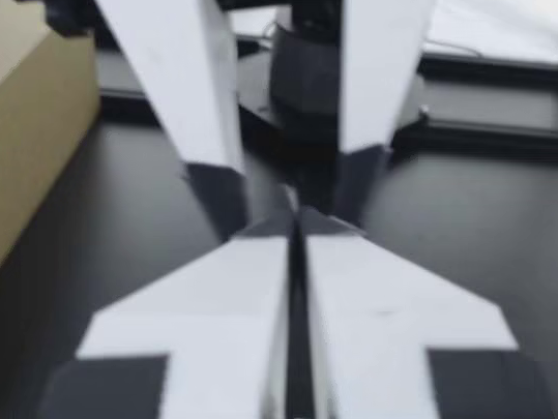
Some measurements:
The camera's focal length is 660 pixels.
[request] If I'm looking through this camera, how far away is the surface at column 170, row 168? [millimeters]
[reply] 589 millimeters
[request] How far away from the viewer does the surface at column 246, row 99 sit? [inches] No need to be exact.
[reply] 25 inches
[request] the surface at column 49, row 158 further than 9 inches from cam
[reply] yes
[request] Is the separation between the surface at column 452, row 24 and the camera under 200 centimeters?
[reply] yes
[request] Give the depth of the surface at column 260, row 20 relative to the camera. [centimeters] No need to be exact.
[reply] 86 centimeters
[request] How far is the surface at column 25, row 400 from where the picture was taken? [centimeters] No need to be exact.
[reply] 39 centimeters
